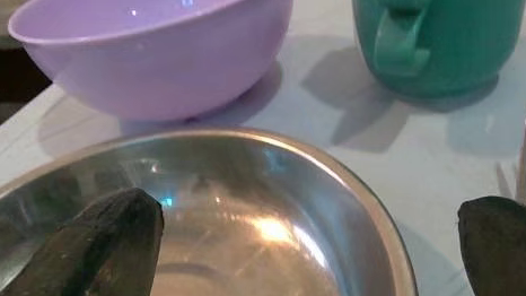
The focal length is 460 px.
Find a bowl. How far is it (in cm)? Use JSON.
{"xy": [164, 35], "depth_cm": 17.5}
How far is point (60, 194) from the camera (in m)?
0.175
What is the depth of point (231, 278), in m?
0.155
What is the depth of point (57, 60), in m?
0.194
